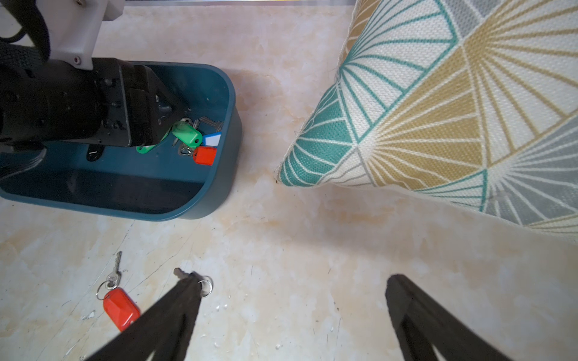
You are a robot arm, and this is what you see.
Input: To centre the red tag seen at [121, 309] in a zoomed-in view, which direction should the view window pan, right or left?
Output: Left.
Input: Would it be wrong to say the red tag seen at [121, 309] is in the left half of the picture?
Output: No.
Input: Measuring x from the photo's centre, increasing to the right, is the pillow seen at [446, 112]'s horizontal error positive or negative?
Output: Positive.
